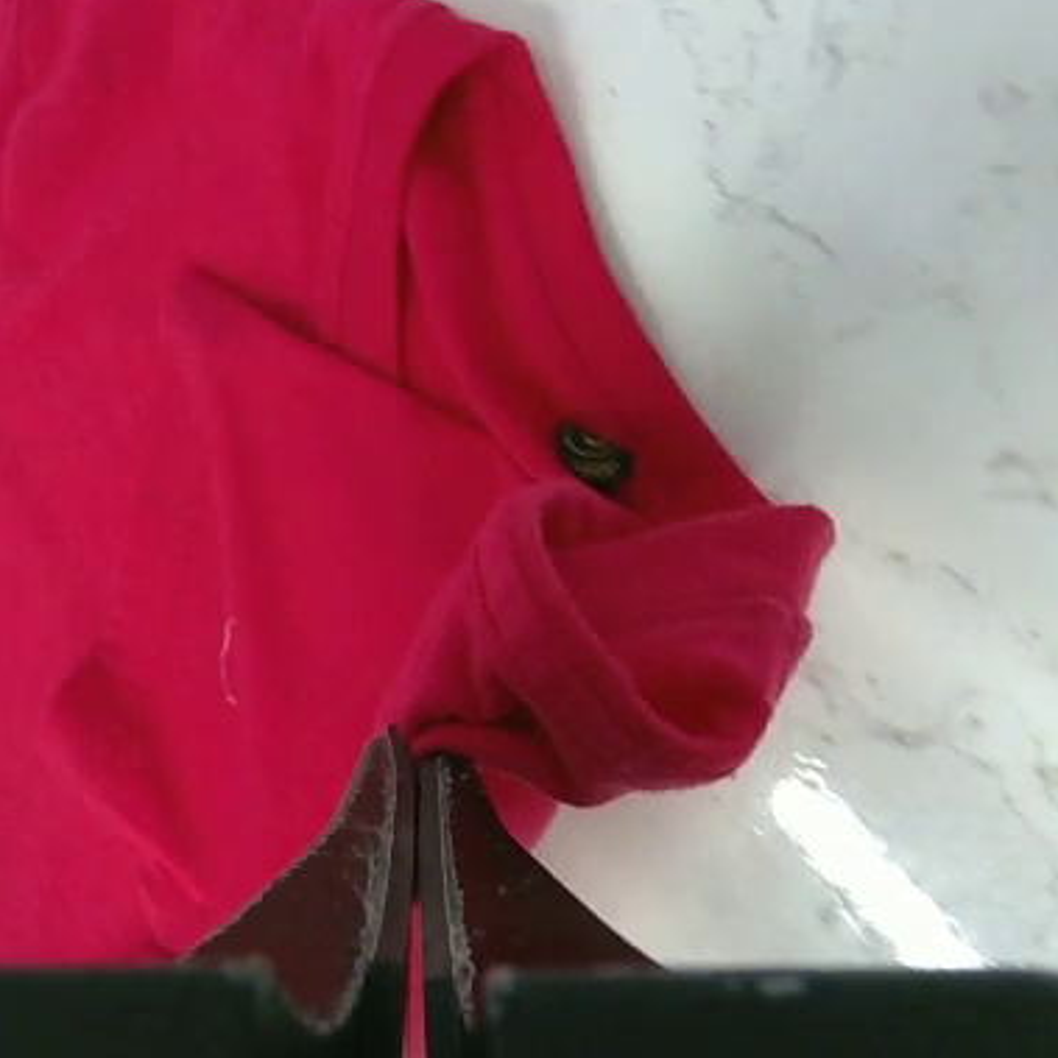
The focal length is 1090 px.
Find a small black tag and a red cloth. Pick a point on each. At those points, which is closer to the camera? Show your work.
Small black tag: at (598, 459), depth ≈ 20.5 cm
Red cloth: at (191, 302), depth ≈ 25.7 cm
Comparison: 20.5 < 25.7
Closer: small black tag
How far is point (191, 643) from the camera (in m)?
0.282
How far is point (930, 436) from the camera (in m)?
0.185
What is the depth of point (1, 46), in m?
0.287
